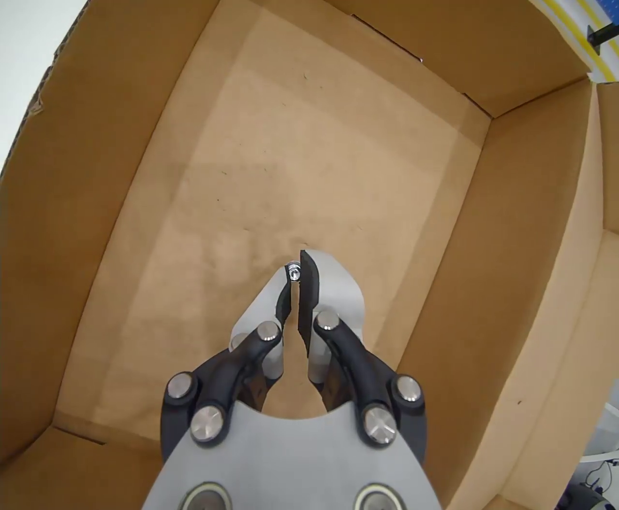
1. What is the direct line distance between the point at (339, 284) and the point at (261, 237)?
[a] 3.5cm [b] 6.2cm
b
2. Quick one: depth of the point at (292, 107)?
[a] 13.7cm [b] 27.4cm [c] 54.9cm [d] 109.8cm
a
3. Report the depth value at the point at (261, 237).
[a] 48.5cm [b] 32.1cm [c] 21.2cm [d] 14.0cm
d
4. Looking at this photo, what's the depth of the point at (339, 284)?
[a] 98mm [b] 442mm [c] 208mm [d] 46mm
a
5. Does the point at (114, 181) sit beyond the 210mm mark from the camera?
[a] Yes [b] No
b
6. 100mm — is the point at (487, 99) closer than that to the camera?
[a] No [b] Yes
a
